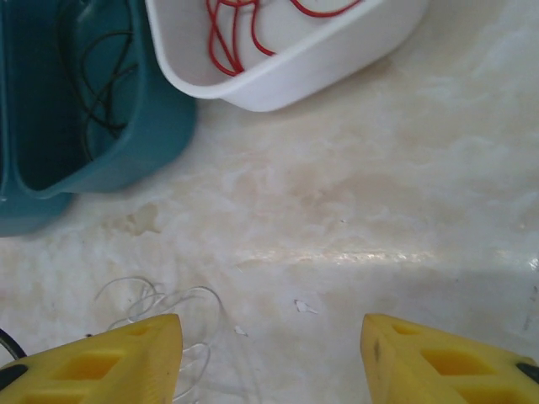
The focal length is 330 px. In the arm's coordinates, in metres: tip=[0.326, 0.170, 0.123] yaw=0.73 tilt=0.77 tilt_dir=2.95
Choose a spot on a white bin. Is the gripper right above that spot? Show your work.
White bin: pixel (318, 50)
Going straight down, the gripper lands at: (369, 290)
Error right in the image ≈ -0.004 m
Error up in the image ≈ 0.117 m
Image right, in the arm's axes = (cos(yaw), sin(yaw)) = (cos(0.73), sin(0.73)) = (0.745, 0.667)
Image up, in the arm's axes = (-sin(yaw), cos(yaw)) = (-0.667, 0.745)
Move = error right × image right + error up × image up = -0.004 × (0.745, 0.667) + 0.117 × (-0.667, 0.745) = (-0.081, 0.084) m
New position = tip + move = (0.326, 0.170) + (-0.081, 0.084) = (0.245, 0.254) m
Distance to move = √((-0.081)² + 0.084²) = 0.117 m
Lined up (within 0.02 m)? 0.117 ≥ 0.02, so no
